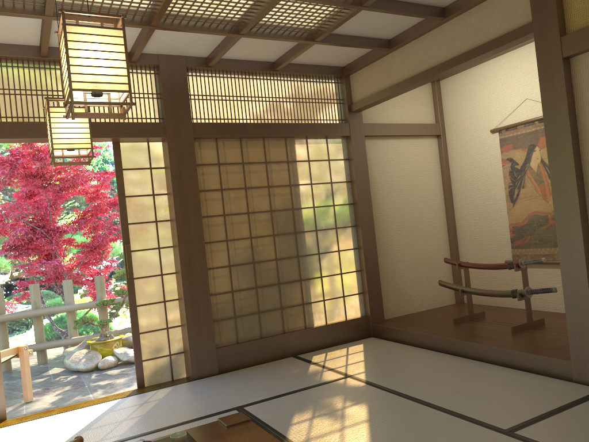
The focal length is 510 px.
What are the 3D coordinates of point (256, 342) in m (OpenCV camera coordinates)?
(-0.37, 1.19, 4.99)

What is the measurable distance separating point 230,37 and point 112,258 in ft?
23.9

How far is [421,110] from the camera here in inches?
246

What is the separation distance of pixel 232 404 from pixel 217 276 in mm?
1376

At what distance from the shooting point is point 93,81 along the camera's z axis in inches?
74.7

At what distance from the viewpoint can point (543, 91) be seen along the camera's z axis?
358cm

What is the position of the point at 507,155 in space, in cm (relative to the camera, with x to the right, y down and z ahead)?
(231, -71, 555)

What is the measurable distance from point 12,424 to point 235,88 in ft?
11.5

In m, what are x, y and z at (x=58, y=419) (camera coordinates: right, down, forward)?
(-1.82, 1.53, 3.93)

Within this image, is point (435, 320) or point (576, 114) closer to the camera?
point (576, 114)

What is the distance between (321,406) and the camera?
3603 mm

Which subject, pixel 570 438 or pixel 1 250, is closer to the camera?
pixel 570 438

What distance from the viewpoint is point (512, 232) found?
5574mm

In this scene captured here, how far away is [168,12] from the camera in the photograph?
12.6ft

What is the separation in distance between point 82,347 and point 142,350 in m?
2.15

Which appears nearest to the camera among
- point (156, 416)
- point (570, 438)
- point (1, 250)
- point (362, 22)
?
point (570, 438)

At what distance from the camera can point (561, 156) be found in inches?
138

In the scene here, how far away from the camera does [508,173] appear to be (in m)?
5.55

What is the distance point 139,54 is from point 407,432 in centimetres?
363

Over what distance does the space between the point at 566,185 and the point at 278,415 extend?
253 centimetres

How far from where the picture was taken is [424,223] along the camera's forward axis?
6.16 m

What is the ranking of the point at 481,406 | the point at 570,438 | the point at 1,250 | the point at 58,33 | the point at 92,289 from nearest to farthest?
the point at 58,33 < the point at 570,438 < the point at 481,406 < the point at 1,250 < the point at 92,289

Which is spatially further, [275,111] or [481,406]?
[275,111]
